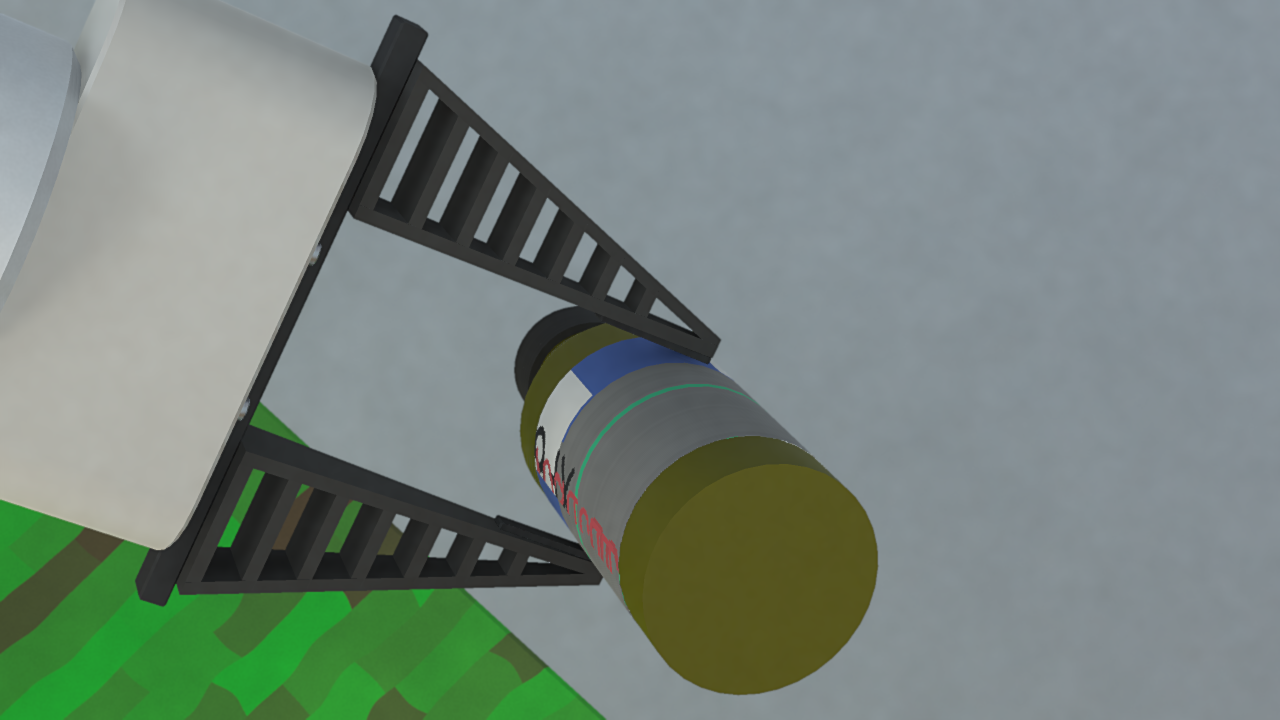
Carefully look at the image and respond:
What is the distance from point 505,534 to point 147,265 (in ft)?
0.328

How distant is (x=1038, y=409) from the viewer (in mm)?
1635

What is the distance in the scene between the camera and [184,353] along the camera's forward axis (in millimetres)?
416

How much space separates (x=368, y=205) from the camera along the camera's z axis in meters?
0.425

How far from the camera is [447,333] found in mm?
1661

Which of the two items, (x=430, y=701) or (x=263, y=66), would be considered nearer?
(x=263, y=66)

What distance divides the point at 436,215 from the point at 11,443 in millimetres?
1294

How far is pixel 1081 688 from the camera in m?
1.555

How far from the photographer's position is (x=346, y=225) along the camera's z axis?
5.564 feet

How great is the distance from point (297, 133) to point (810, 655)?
140mm

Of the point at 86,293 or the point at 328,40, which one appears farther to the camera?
the point at 328,40

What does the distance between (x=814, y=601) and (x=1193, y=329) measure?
1297 millimetres

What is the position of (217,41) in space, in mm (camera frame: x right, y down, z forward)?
(-78, -59, 403)

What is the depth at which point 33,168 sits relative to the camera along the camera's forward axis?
1.255 ft

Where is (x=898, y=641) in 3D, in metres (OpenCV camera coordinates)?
(0.186, 0.202, 1.569)

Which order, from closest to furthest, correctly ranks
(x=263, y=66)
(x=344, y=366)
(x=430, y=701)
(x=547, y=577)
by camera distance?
1. (x=263, y=66)
2. (x=547, y=577)
3. (x=430, y=701)
4. (x=344, y=366)

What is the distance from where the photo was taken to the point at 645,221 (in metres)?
1.695
